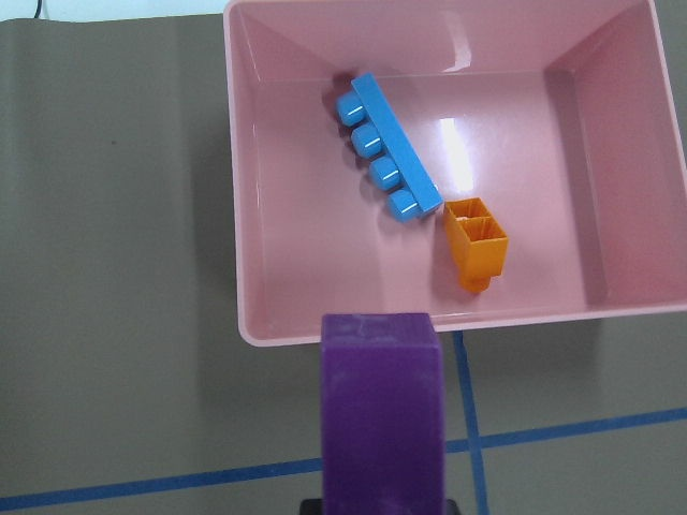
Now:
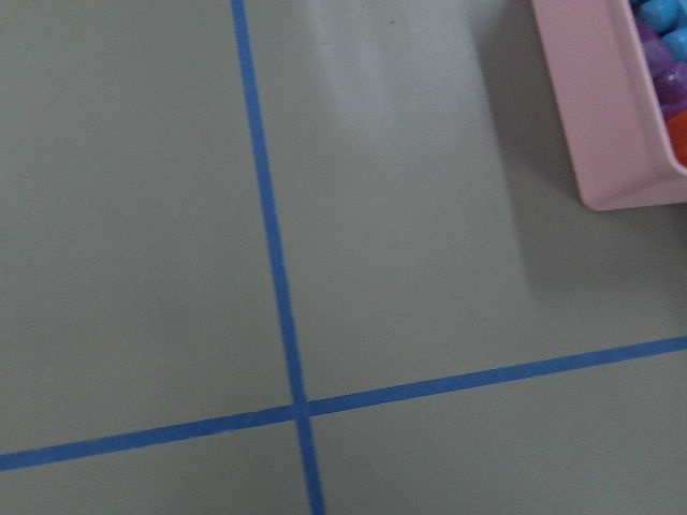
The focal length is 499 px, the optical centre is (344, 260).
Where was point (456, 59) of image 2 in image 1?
[164, 183]
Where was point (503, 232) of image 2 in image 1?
[182, 351]
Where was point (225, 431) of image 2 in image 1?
out of view
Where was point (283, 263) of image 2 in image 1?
out of view
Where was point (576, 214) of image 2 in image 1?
hidden
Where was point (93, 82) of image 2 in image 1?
out of view
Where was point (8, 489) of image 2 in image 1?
out of view
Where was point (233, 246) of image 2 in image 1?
out of view
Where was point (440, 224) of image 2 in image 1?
[122, 343]
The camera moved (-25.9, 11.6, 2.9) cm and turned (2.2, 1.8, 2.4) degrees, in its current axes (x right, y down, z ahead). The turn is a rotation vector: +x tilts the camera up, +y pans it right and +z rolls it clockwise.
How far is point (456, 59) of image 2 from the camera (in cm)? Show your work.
Same point in image 1: (164, 183)
Lens distortion: small
Without the rotation = (164, 183) rotated by (-2.2, -1.8, -2.4) degrees = (144, 210)
Shift in x = 144 − 456 = -312 px
Pixels from centre = 144 − 344 = -200 px
Depth = (focal length × move right − pixels from centre × move ahead) / shift = (499 × (-25.9) − (-200) × 2.9) / (-312) = (-12924.1 − (-580)) / (-312) = -12344.1 / (-312) = 39.6 cm
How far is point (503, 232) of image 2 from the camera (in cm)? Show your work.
Same point in image 1: (182, 351)
Lens distortion: small
Without the rotation = (182, 351) rotated by (-2.2, -1.8, -2.4) degrees = (168, 379)
Shift in x = 168 − 503 = -335 px
Pixels from centre = 168 − 344 = -176 px
Depth = (focal length × move right − pixels from centre × move ahead) / shift = (499 × (-25.9) − (-176) × 2.9) / (-335) = (-12924.1 − (-510.4)) / (-335) = -12413.7 / (-335) = 37.1 cm
